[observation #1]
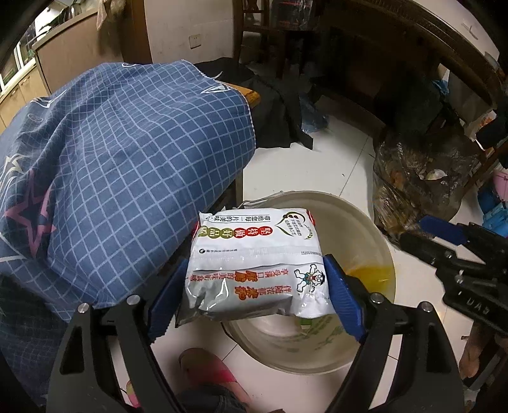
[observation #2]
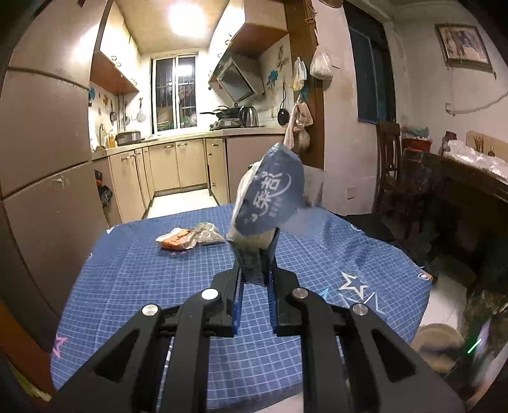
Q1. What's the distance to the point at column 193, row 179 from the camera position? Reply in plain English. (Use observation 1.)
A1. Its depth is about 14.2 centimetres.

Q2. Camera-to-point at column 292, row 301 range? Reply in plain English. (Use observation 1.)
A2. Somewhere near 9.1 centimetres.

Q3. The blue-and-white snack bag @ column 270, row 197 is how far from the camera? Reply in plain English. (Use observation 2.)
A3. Close to 7.1 centimetres.

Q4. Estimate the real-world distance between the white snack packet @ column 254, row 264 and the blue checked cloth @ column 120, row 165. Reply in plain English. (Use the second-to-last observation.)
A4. About 12.8 centimetres apart.

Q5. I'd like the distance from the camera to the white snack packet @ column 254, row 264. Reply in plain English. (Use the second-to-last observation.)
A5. Looks like 10.0 centimetres.

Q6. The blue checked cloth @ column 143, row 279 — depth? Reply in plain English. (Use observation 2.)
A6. Roughly 32.3 centimetres.

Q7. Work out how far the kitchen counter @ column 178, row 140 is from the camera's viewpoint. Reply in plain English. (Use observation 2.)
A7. 241.1 centimetres or so.

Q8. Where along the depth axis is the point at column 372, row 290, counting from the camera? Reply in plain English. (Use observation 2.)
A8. 28.3 centimetres or so.

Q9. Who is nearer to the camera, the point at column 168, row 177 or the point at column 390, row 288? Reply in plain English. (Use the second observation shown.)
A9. Pretty sure it's the point at column 390, row 288.

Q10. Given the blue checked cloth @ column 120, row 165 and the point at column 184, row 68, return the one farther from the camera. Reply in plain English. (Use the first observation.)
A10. Probably the point at column 184, row 68.

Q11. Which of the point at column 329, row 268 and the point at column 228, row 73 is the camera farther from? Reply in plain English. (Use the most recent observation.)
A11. The point at column 228, row 73 lies farther out.

